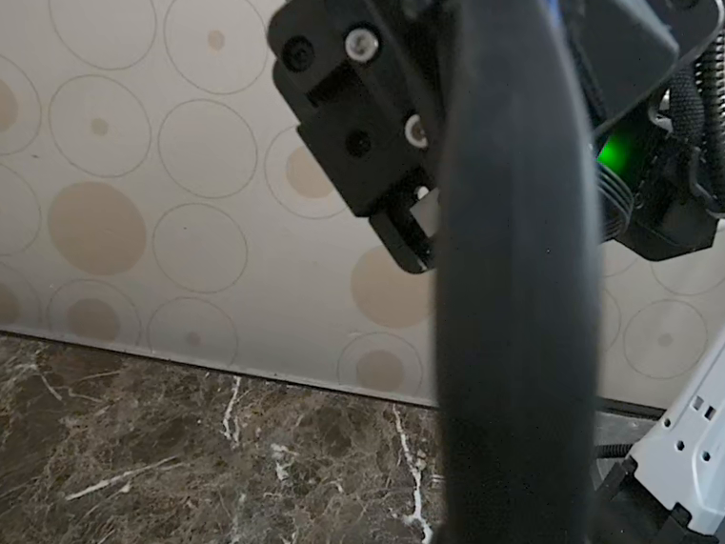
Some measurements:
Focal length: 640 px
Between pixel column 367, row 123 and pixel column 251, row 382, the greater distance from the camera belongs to pixel column 251, row 382.
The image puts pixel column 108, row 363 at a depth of 747mm.
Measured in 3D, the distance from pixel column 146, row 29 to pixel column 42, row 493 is 403mm.
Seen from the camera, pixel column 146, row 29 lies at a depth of 689mm.
